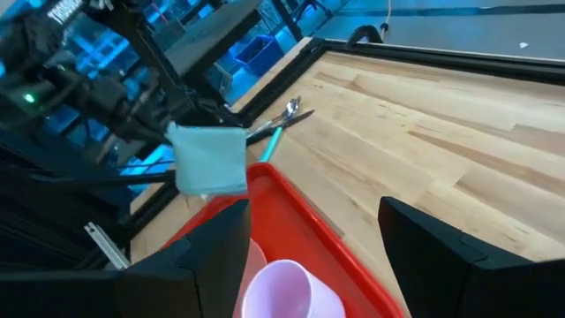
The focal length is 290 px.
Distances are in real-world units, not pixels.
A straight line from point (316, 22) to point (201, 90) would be 279.1 centimeters long.
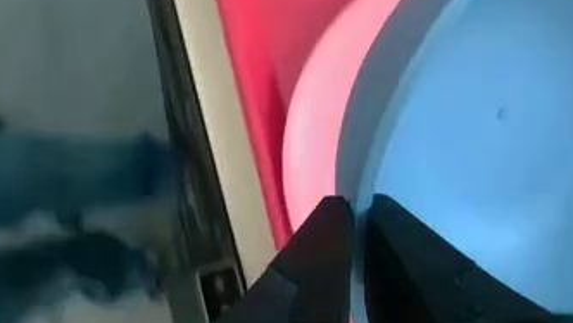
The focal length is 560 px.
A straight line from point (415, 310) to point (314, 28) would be 31.8 centimeters long.
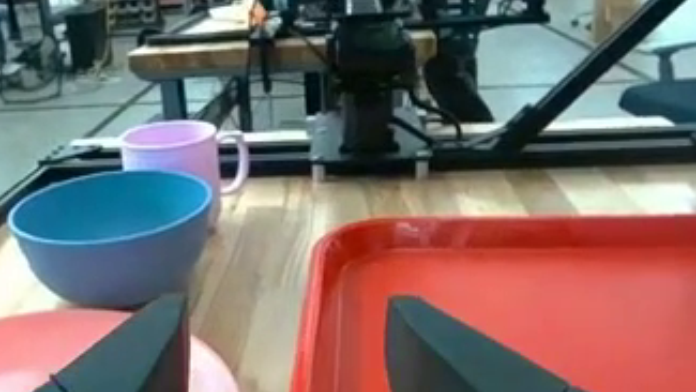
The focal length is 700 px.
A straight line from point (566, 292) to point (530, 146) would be 29.3 centimeters long.
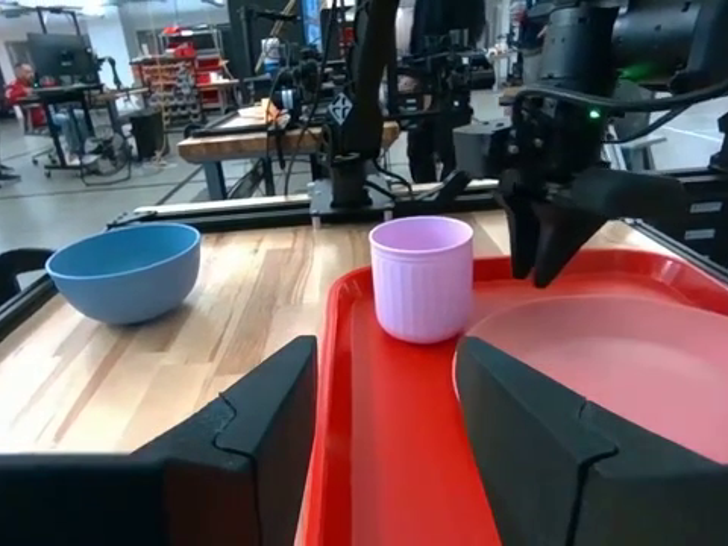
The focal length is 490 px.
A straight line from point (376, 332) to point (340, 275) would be 14.7 centimeters long.
